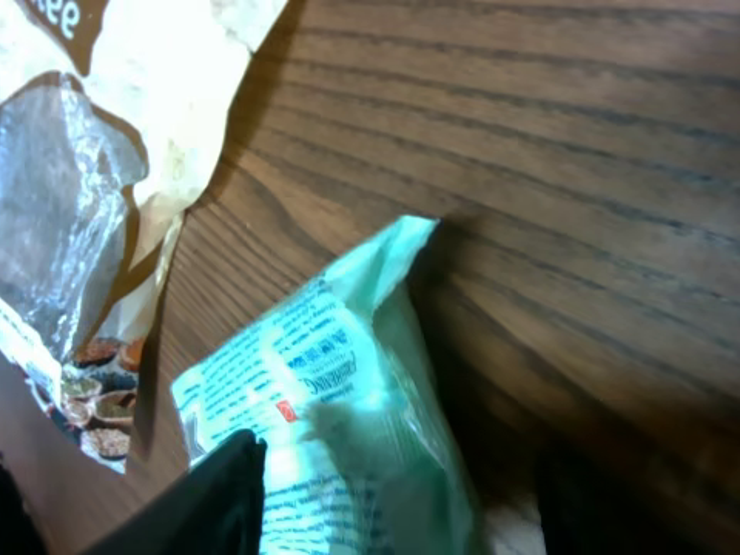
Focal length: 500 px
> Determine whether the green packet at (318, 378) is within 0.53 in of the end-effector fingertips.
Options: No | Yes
No
